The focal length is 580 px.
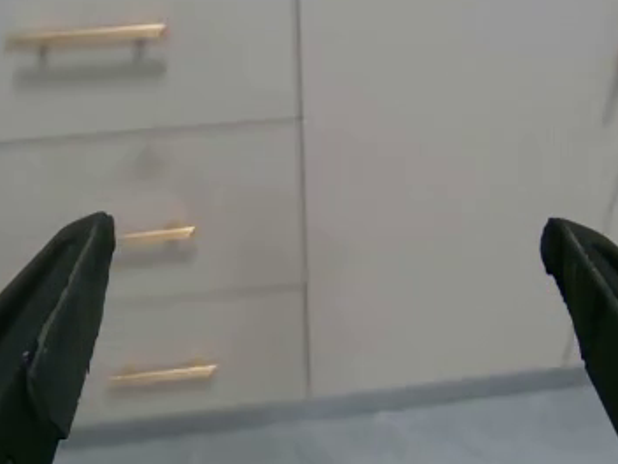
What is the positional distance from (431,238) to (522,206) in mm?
123

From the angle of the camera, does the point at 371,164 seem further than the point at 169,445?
No

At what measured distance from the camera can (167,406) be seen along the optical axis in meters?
0.85

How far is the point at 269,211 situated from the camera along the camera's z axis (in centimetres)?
68.3

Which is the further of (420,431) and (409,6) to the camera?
(420,431)

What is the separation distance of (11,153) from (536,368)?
826 millimetres

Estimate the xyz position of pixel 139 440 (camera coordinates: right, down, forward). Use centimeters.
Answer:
(-28.2, 34.6, 93.8)

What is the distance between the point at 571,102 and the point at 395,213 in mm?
237

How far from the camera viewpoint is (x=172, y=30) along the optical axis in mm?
553

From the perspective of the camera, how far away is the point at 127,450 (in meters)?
0.93

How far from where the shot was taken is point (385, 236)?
0.73 m

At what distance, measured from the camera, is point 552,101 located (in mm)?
671

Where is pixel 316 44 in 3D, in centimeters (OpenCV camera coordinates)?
(0.7, -18.8, 58.5)

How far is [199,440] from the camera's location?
93.4 cm

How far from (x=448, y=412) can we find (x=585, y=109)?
20.99 inches

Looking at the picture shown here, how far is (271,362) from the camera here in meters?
0.83

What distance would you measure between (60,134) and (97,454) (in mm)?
586

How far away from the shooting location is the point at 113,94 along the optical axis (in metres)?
0.58

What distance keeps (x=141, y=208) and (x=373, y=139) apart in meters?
0.27

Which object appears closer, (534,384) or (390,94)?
(390,94)

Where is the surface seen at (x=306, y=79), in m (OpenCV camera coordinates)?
(-0.003, -0.158, 0.603)
